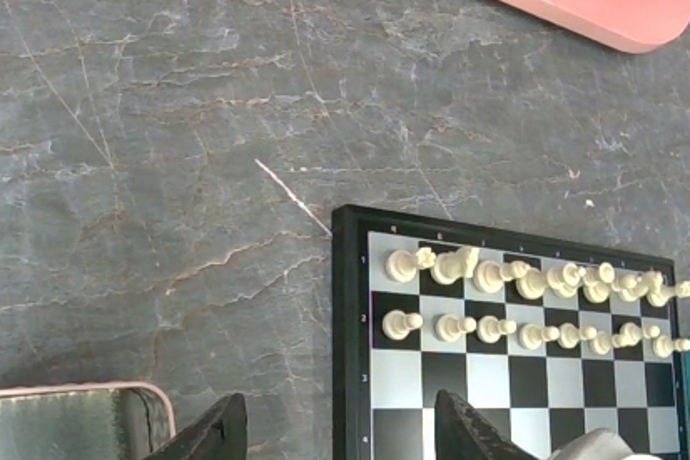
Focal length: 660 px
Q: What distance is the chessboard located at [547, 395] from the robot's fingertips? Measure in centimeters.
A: 28.5
